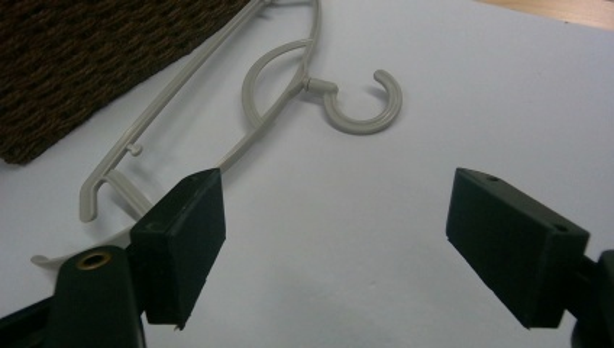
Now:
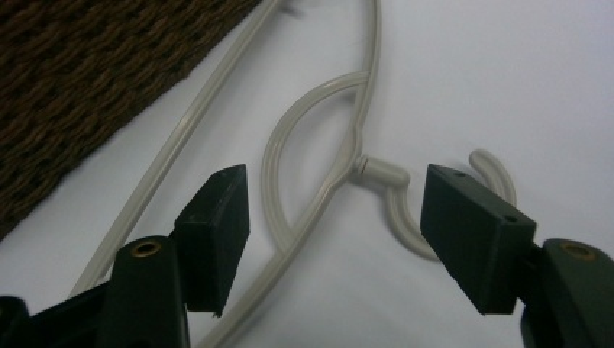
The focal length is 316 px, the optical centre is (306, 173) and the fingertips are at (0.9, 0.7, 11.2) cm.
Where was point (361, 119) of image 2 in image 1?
[308, 60]
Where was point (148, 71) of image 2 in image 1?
[164, 42]
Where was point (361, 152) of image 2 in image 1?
[306, 76]
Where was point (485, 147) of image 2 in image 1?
[383, 68]
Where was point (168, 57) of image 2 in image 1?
[178, 35]
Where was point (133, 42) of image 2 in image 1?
[158, 19]
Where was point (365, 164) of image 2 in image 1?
[309, 81]
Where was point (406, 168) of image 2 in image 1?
[335, 82]
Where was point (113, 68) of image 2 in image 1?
[142, 34]
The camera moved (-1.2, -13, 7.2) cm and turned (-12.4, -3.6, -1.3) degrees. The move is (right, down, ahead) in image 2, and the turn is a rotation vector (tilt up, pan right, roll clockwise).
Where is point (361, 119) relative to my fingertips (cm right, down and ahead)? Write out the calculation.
In image 1: (308, 60)
Lens distortion: small
Corrected for the turn = (308, 60) rotated by (12.4, 3.6, 1.3) degrees = (333, -25)
Parallax in y = -25 − 119 = -144 px
Pixels from centre = -25 − 173 = -198 px
Depth = (focal length × move down − pixels from centre × move ahead) ÷ parallax = (316 × (-13) − (-198) × 7.2) ÷ (-144) = (-4108 − (-1425.6)) ÷ (-144) = -2682.4 ÷ (-144) = 18.6 cm
Right of the camera = (x − centre x) × depth ÷ focal length = (361 − 306) × 18.6 ÷ 316 = 3.2 cm
Down from the camera = (y − centre y) × depth ÷ focal length = (119 − 173) × 18.6 ÷ 316 = -3.2 cm
From the fingertips = (right, down, depth) − fingertips = (3.2, -3.2, 18.6) − (0.9, 0.7, 11.2) = (2.3, -3.9, 7.4) cm
Is that point where the fingertips would close? no
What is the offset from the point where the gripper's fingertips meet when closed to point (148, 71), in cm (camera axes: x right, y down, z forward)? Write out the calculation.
In image 1: (164, 42)
Lens distortion: small
Corrected for the turn = (164, 42) rotated by (12.4, 3.6, 1.3) degrees = (175, -46)
Parallax in y = -46 − 71 = -117 px
Pixels from centre = -46 − 173 = -219 px
Depth = (focal length × move down − pixels from centre × move ahead) ÷ parallax = (316 × (-13) − (-219) × 7.2) ÷ (-117) = (-4108 − (-1576.8)) ÷ (-117) = -2531.2 ÷ (-117) = 21.6 cm
Right of the camera = (x − centre x) × depth ÷ focal length = (148 − 306) × 21.6 ÷ 316 = -10.8 cm
Down from the camera = (y − centre y) × depth ÷ focal length = (71 − 173) × 21.6 ÷ 316 = -7.0 cm
From the fingertips = (right, down, depth) − fingertips = (-10.8, -7.0, 21.6) − (0.9, 0.7, 11.2) = (-11.7, -7.7, 10.4) cm
Is that point where the fingertips would close? no
